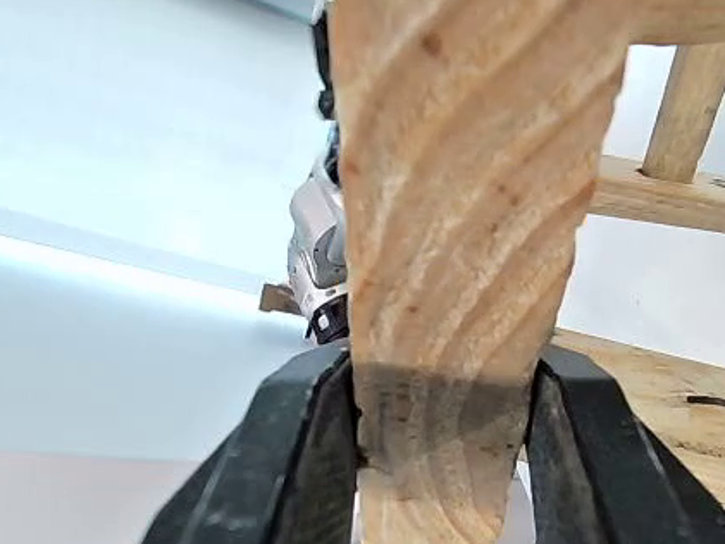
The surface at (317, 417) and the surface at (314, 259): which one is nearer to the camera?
the surface at (317, 417)

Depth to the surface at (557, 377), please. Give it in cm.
7.4 centimeters

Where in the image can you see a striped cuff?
not in view

